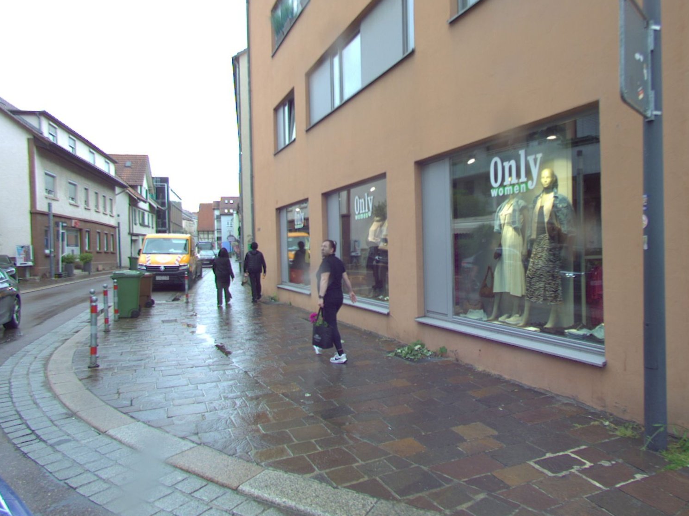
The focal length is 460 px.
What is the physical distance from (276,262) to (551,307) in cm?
942

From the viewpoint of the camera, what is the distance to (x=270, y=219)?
558 inches

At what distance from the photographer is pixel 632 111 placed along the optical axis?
3641 millimetres

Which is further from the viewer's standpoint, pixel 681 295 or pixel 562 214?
pixel 562 214

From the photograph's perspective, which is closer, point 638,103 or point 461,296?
point 638,103

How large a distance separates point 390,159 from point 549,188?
8.68 feet

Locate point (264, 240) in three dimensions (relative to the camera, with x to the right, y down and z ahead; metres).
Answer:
(-2.59, -0.56, 15.11)

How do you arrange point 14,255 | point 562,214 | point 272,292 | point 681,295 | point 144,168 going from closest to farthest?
point 681,295, point 562,214, point 272,292, point 14,255, point 144,168

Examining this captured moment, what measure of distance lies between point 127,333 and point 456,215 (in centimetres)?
853

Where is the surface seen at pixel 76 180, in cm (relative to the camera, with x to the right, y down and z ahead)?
(-1724, -484, 3028)

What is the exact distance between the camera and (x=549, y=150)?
5419mm

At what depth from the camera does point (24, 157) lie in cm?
2415

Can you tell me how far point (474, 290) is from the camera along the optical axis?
265 inches

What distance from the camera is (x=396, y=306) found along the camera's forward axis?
7237 mm

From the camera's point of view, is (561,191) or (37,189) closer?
(561,191)

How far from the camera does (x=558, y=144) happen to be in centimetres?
532

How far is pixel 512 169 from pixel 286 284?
9099mm

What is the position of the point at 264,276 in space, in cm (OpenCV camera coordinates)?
(-258, 57, 1511)

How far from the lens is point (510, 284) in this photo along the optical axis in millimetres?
5864

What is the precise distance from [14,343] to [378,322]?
6.35 metres

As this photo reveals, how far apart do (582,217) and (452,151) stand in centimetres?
178

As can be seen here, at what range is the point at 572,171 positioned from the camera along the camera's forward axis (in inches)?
206

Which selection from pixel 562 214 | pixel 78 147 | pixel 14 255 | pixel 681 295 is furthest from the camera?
pixel 78 147
